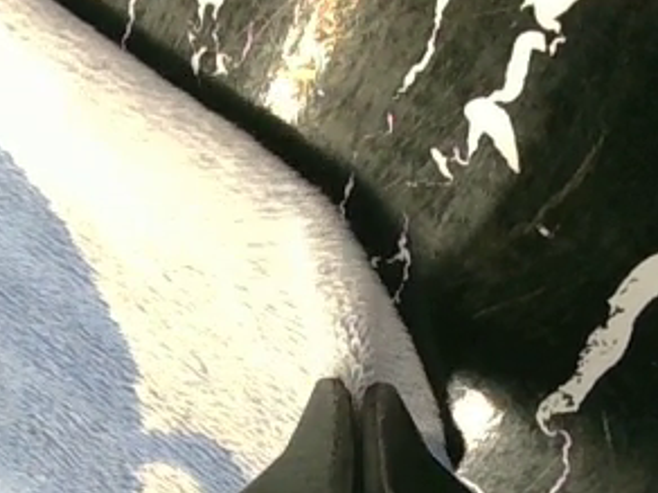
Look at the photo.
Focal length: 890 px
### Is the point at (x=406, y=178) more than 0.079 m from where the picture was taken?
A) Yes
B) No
A

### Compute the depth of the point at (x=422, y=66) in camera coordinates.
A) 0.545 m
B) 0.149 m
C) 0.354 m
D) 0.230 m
B

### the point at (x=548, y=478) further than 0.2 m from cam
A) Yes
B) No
B

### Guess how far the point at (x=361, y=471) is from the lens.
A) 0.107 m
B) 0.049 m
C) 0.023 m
A

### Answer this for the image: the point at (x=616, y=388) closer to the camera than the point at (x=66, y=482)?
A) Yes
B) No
A

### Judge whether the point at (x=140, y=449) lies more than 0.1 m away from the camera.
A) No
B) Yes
B

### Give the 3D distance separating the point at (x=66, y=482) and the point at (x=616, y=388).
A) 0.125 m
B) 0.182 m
A

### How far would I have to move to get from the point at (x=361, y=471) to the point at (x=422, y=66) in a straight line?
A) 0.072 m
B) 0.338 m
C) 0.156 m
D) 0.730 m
A

